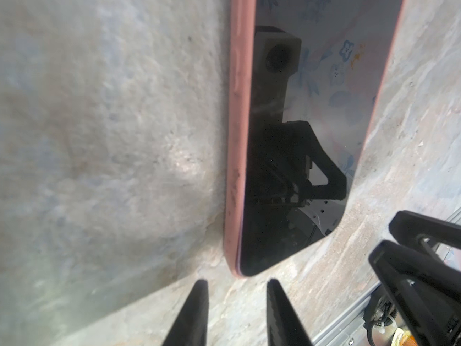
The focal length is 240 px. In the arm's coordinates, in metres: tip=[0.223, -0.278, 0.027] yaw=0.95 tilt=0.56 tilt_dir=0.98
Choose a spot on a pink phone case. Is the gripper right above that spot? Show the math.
Pink phone case: pixel (241, 29)
Spot straight below the gripper: (213, 260)
Error right in the image ≈ 0.008 m
Error up in the image ≈ 0.088 m
Image right, in the arm's axes = (cos(yaw), sin(yaw)) = (cos(0.95), sin(0.95)) = (0.582, 0.813)
Image up, in the arm's axes = (-sin(yaw), cos(yaw)) = (-0.813, 0.582)
Move = error right × image right + error up × image up = 0.008 × (0.582, 0.813) + 0.088 × (-0.813, 0.582) = (-0.067, 0.058) m
New position = tip + move = (0.223, -0.278) + (-0.067, 0.058) = (0.156, -0.220) m
Distance to move = √((-0.067)² + 0.058²) = 0.089 m
Lined up (within 0.02 m)? 0.089 ≥ 0.02, so no
